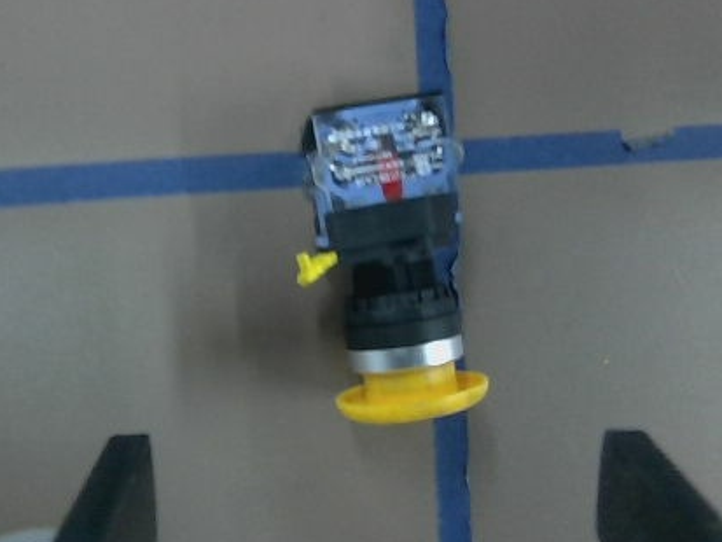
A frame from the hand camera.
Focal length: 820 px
Tell me the gap between the fingertips and the button at x=390, y=278. (in inches)
2.1 inches
